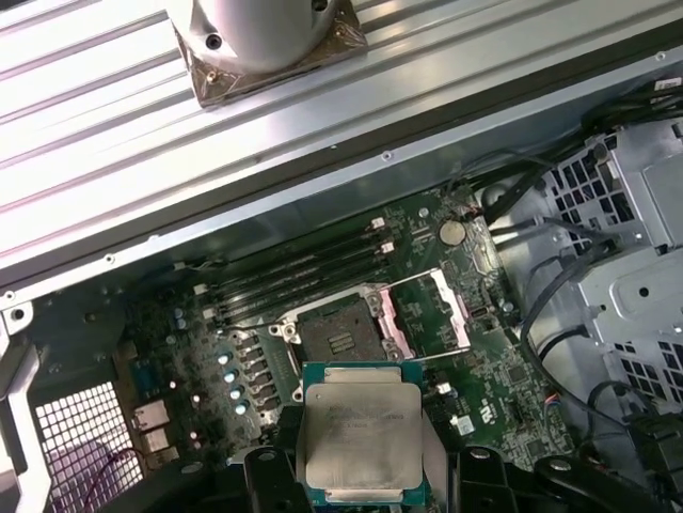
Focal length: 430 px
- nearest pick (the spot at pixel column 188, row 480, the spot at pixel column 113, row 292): spot at pixel column 188, row 480
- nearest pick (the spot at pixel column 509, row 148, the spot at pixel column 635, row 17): spot at pixel column 509, row 148
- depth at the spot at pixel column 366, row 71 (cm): 37.9
